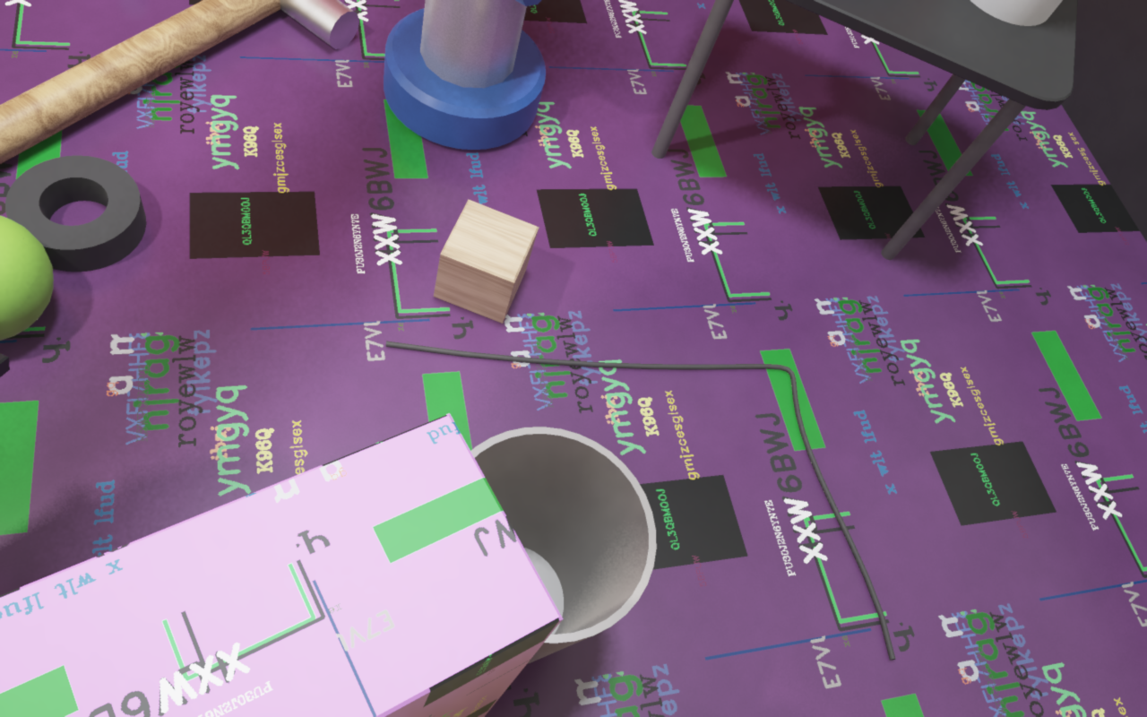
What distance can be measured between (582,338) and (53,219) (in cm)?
29.0

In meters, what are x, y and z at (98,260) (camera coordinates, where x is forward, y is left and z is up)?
(0.463, 0.244, 0.050)

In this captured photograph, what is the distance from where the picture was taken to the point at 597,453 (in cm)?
36.7

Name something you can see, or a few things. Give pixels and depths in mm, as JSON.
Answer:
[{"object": "block", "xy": [484, 261], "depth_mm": 475}]

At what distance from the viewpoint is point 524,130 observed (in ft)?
1.90

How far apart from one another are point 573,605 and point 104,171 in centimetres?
33.3

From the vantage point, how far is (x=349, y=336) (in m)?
0.48

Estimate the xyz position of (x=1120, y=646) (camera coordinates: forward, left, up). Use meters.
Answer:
(0.491, -0.298, -0.157)

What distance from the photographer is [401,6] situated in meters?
0.62

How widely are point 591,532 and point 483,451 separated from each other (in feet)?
0.24

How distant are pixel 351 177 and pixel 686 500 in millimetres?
272

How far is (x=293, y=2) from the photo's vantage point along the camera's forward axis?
572mm

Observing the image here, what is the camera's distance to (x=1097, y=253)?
2.143 feet

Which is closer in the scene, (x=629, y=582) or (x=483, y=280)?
(x=629, y=582)

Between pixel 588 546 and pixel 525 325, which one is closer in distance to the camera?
pixel 588 546

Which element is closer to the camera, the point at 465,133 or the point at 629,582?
the point at 629,582

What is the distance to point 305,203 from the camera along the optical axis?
519mm

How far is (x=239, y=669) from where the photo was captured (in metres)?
0.19
